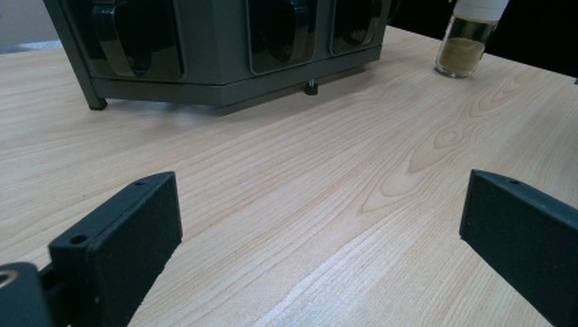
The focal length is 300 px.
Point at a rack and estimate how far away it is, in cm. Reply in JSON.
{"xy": [205, 61], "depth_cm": 27.3}
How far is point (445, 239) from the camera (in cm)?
20.6
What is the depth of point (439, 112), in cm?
36.2
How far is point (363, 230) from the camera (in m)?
0.21
